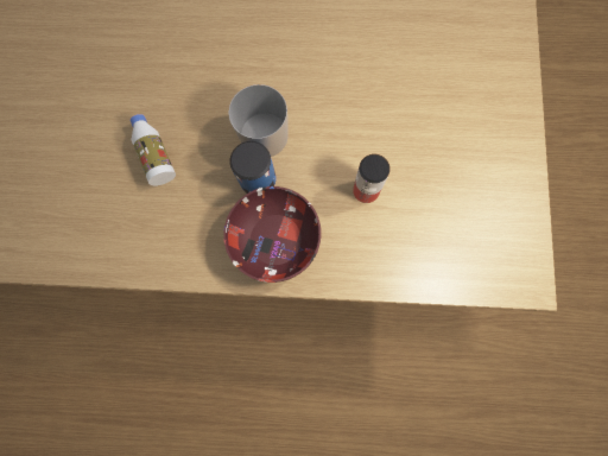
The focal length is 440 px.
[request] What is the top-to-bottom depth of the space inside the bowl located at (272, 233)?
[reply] 6 centimeters
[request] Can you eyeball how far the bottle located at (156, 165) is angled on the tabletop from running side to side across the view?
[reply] 65 deg
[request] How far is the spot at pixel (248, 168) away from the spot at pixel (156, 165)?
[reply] 20 centimeters
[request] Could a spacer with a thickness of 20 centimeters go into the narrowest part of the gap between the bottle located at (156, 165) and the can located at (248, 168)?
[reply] no
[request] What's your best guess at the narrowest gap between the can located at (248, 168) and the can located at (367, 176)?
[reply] 15 centimeters
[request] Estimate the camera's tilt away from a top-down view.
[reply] 12 deg
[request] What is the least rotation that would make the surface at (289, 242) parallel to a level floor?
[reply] 0 deg
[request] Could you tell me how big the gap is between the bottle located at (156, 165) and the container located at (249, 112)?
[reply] 14 centimeters
